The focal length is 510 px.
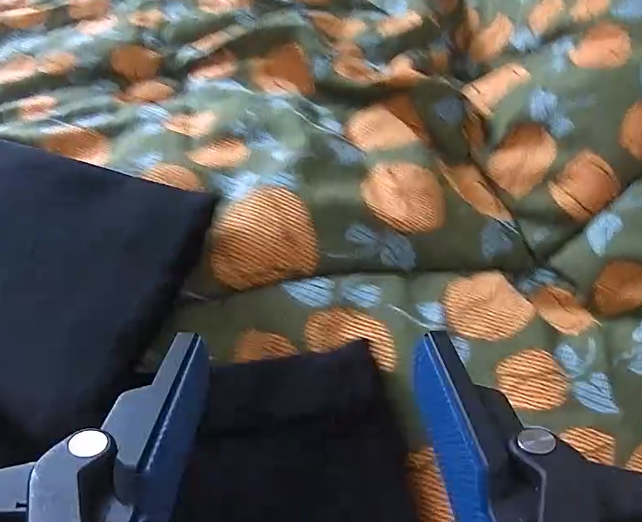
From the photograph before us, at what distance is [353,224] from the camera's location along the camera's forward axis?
0.798ft

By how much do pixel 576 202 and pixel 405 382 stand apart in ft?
0.439

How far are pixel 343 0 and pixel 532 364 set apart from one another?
0.341m

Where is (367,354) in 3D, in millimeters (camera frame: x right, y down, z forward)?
(17, 35, 188)

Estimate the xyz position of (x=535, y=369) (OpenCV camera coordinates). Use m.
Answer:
(0.090, 0.047, 0.200)

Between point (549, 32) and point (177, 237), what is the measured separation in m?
0.258

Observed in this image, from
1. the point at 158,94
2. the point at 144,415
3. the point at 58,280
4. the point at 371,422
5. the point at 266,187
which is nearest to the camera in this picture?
the point at 144,415

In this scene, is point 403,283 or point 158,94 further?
point 158,94

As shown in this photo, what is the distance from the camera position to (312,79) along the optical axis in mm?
323

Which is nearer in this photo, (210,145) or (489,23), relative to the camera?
(210,145)

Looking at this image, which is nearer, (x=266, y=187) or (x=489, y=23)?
(x=266, y=187)

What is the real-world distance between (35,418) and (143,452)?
12.2 cm

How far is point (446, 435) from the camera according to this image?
93mm

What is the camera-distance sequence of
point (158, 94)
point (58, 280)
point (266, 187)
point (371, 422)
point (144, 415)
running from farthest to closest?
point (158, 94), point (266, 187), point (58, 280), point (371, 422), point (144, 415)

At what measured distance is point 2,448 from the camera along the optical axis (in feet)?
0.536

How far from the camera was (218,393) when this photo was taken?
0.186 meters

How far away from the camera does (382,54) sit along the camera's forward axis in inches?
13.33

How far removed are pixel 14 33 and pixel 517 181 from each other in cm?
42.6

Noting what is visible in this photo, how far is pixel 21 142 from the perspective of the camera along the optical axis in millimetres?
275

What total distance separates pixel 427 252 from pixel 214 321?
0.106m

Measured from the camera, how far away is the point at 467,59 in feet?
1.180

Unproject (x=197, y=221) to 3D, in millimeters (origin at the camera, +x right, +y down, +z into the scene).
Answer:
(-56, -17, 227)

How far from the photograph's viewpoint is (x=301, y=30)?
336 mm
